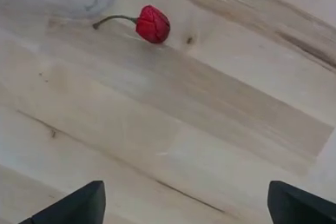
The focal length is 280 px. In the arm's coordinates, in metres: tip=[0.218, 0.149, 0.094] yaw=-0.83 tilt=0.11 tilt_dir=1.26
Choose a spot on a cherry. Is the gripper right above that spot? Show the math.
Cherry: at (151, 24)
Going straight down, the gripper lands at: (190, 133)
Offset right in the picture ≈ -0.027 m
Offset up in the picture ≈ 0.073 m
Picture right, in the arm's axes = (cos(yaw), sin(yaw)) = (cos(-0.83), sin(-0.83)) = (0.675, -0.738)
Picture up, in the arm's axes = (-sin(yaw), cos(yaw)) = (0.738, 0.675)
Move = offset right × picture right + offset up × picture up = -0.027 × (0.675, -0.738) + 0.073 × (0.738, 0.675) = (0.036, 0.069) m
New position = tip + move = (0.218, 0.149) + (0.036, 0.069) = (0.254, 0.218) m
Length of the move = √(0.036² + 0.069²) = 0.078 m
Lined up (within 0.02 m)? 0.078 ≥ 0.02, so no
